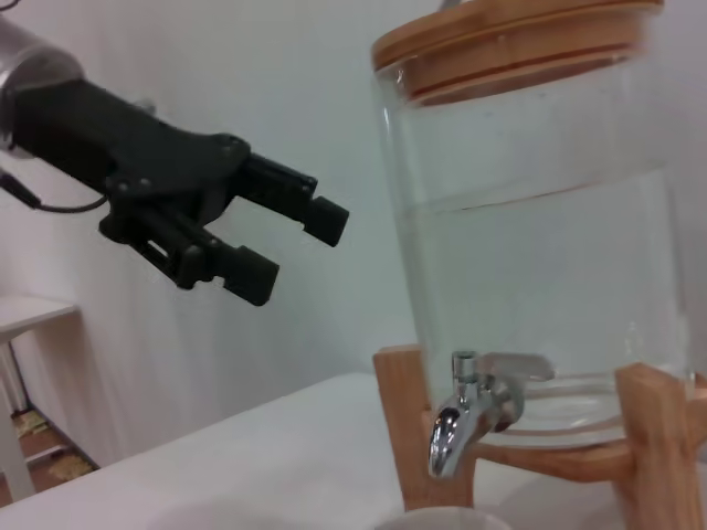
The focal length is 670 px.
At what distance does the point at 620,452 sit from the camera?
32.7 cm

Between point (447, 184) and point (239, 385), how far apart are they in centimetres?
83.9

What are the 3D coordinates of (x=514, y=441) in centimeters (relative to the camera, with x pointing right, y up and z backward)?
(7.9, -9.0, -35.1)

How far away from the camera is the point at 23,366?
2404 millimetres

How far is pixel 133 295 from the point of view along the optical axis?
1373 mm

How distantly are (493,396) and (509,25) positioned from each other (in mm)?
173

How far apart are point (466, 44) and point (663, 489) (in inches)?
8.82

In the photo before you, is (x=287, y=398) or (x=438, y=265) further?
(x=287, y=398)

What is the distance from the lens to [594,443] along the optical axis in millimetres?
335

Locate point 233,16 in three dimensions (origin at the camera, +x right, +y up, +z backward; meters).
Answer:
(-0.161, 0.317, -0.846)

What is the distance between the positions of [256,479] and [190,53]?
2.024 ft

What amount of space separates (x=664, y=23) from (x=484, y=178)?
210 mm

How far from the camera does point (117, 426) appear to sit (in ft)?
5.630

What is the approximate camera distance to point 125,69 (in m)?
1.128

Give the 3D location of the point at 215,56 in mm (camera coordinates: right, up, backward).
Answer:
(-195, 283, -901)

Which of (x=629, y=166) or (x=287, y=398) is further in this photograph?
(x=287, y=398)

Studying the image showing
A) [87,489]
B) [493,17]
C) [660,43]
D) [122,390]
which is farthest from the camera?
[122,390]

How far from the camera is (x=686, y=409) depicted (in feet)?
0.988

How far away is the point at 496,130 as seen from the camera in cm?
32.3

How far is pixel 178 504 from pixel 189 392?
0.702 metres

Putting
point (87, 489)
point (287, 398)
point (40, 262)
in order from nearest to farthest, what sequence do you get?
point (87, 489)
point (287, 398)
point (40, 262)

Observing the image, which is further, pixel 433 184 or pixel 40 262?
pixel 40 262

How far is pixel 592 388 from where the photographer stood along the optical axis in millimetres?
339
